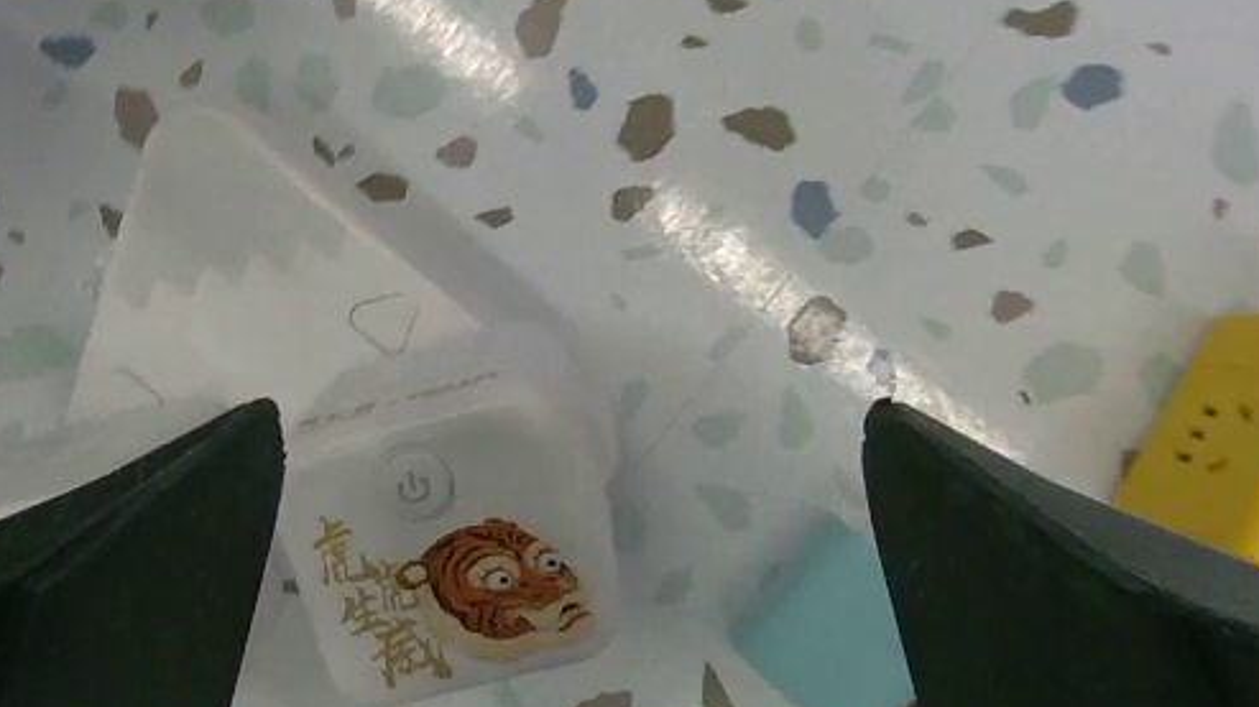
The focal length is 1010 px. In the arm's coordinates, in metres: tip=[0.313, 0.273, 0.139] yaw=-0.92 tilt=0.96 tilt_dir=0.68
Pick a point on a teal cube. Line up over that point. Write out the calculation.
Teal cube: pixel (828, 636)
Going straight down, the gripper lands at: (581, 420)
Offset right in the picture: about 0.056 m
Offset up in the picture: about -0.054 m
Picture right, in the arm's axes = (cos(yaw), sin(yaw)) = (cos(-0.92), sin(-0.92)) = (0.606, -0.796)
Picture up, in the arm's axes = (-sin(yaw), cos(yaw)) = (0.796, 0.606)
Move = offset right * picture right + offset up * picture up = 0.056 * (0.606, -0.796) + (-0.054) * (0.796, 0.606) = (-0.009, -0.077) m
New position = tip + move = (0.313, 0.273) + (-0.009, -0.077) = (0.304, 0.196) m
Distance to move = sqrt((-0.009)^2 + (-0.077)^2) = 0.078 m
Already lined up (within 0.02 m)? 0.078 >= 0.02, so no
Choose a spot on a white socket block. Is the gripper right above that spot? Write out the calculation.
White socket block: pixel (228, 266)
Going straight down, the gripper lands at: (581, 420)
Offset right in the picture: about -0.085 m
Offset up in the picture: about 0.034 m
Picture right, in the arm's axes = (cos(yaw), sin(yaw)) = (cos(-0.92), sin(-0.92)) = (0.606, -0.796)
Picture up, in the arm's axes = (-sin(yaw), cos(yaw)) = (0.796, 0.606)
Move = offset right * picture right + offset up * picture up = -0.085 * (0.606, -0.796) + 0.034 * (0.796, 0.606) = (-0.024, 0.088) m
New position = tip + move = (0.313, 0.273) + (-0.024, 0.088) = (0.289, 0.361) m
Distance to move = sqrt((-0.024)^2 + 0.088^2) = 0.091 m
Lined up (within 0.02 m)? 0.091 >= 0.02, so no
